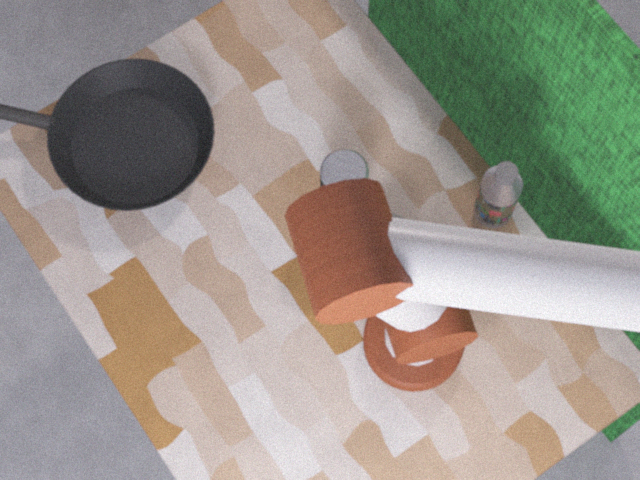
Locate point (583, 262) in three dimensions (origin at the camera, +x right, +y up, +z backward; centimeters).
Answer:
(26.2, -2.2, -120.2)

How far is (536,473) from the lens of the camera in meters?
1.604

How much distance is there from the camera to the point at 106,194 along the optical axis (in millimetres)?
1737

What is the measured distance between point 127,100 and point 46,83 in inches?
38.91

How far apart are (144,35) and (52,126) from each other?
1062 millimetres

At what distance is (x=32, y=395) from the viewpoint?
97.09 inches

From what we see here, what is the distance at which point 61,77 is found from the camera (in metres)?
2.714

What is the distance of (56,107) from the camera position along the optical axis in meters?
1.739

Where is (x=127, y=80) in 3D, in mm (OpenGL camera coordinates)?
(-285, 236, -1786)

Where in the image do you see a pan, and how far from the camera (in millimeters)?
[126,134], 1769 millimeters

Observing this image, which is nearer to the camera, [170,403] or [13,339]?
[170,403]

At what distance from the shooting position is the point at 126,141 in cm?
176.5

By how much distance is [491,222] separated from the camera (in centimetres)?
170.2

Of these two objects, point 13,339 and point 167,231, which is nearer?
point 167,231

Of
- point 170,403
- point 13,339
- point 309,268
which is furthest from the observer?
point 13,339

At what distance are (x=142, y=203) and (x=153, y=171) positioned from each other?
53mm

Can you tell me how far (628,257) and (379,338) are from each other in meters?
0.489

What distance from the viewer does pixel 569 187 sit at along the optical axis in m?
1.891
